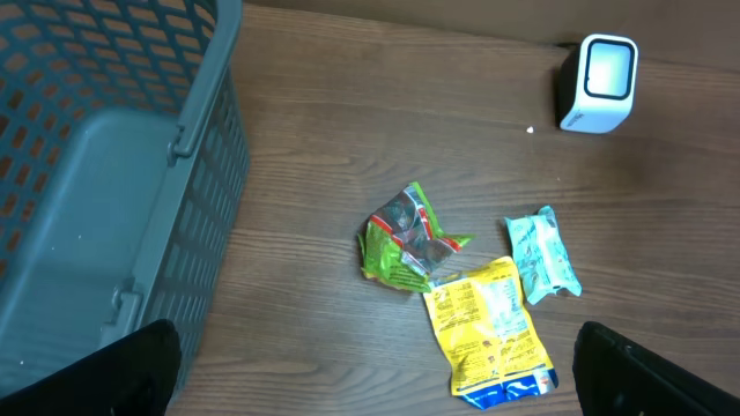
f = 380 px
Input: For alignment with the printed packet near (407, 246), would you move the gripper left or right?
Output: right
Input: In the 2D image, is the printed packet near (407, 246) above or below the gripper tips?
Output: above
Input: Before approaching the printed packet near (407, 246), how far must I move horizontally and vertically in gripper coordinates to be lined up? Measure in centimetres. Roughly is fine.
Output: 4 centimetres to the right and 18 centimetres down
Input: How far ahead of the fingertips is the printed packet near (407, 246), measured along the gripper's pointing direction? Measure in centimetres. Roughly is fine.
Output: 33 centimetres
